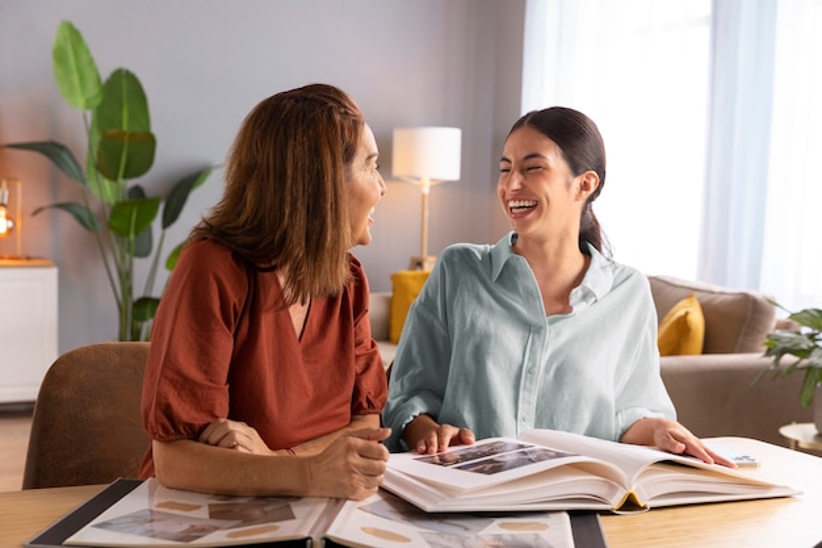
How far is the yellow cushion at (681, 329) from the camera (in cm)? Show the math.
Edge pixels: (691, 294), (691, 355)
Real span ≈ 20.0 cm
Span in pixels = 355 − 294 = 61 px
Focal length ≈ 1050 px
Depth = focal length × real span / span in pixels = 1050 × 20.0 / 61 = 344.3 cm
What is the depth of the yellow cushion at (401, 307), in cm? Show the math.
Edge pixels: (425, 269), (391, 342)
Real span ≈ 37.9 cm
Span in pixels = √((425 − 391)² + (342 − 269)²) = 81 px
Depth = focal length × real span / span in pixels = 1050 × 37.9 / 81 = 491.3 cm
